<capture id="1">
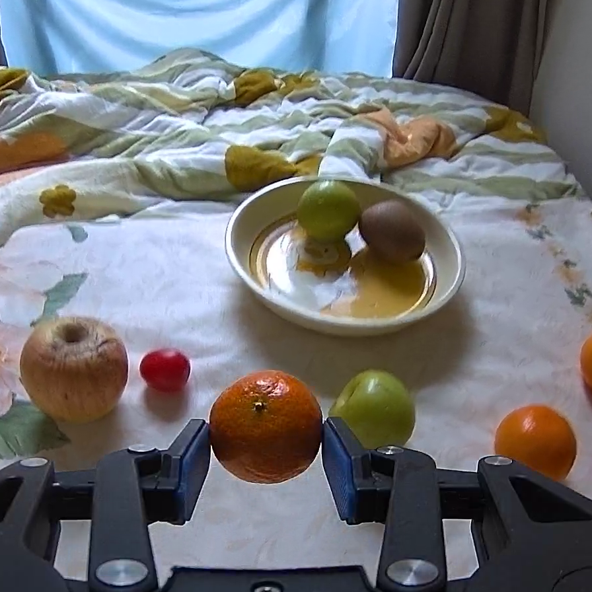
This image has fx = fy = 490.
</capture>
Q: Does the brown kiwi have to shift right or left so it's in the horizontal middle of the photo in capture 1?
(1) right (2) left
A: 2
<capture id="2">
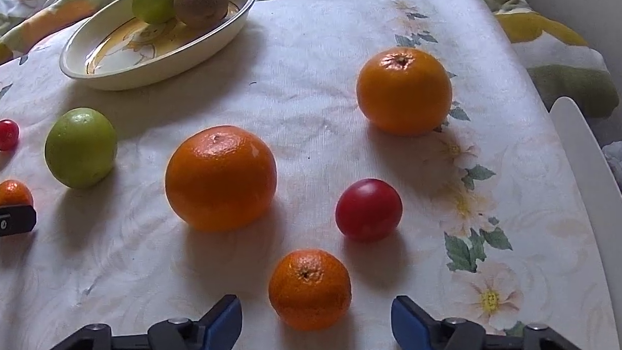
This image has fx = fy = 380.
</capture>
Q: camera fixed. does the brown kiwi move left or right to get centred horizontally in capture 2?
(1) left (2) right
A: 2
